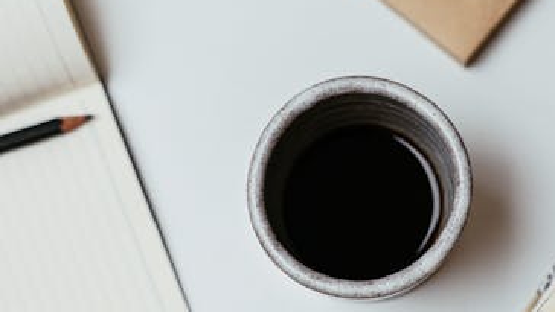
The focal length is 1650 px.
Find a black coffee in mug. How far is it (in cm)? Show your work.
Location: (360, 203)
Edges: (284, 233), (435, 174)
Apparent size = sqrt((435 - 284)^2 + (233 - 174)^2) = 162 px
True size ≈ 7.2 cm
Depth = focal length * true size / apparent size = 1650 * 7.2 / 162 = 73.3 cm
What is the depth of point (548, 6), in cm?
76.3
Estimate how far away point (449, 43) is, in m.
0.753
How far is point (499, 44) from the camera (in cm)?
76.2
